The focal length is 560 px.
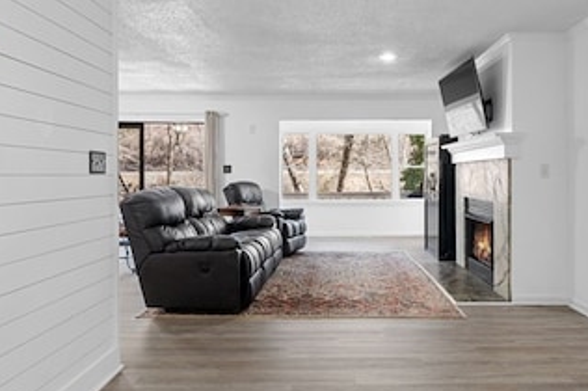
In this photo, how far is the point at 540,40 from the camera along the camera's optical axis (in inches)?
188

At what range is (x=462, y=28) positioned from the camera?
15.5 ft

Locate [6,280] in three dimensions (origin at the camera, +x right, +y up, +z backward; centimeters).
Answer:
(-110, -32, -229)

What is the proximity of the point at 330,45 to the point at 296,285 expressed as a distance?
2397mm

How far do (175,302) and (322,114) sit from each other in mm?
5004

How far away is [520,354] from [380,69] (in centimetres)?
409

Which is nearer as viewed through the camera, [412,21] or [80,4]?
[80,4]

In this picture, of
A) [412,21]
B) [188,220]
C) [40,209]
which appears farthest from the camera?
[188,220]

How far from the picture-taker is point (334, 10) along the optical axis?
14.0ft

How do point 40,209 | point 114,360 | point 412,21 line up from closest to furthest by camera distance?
point 40,209, point 114,360, point 412,21

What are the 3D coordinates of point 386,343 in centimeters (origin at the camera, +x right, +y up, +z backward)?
(63, -98, -376)

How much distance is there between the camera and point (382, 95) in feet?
29.1

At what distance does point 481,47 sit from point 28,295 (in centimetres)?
454

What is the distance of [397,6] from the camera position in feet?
13.5

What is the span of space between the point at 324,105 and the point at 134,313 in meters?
5.21

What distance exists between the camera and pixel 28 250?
2451 millimetres

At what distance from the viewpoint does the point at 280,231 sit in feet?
22.7

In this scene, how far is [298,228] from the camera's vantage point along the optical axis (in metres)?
7.94

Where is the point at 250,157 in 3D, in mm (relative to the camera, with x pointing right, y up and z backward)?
(-683, 635, -9241)

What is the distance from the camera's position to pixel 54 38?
266 cm

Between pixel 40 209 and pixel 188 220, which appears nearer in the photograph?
pixel 40 209

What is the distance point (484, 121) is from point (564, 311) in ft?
6.22

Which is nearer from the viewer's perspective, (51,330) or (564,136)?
(51,330)
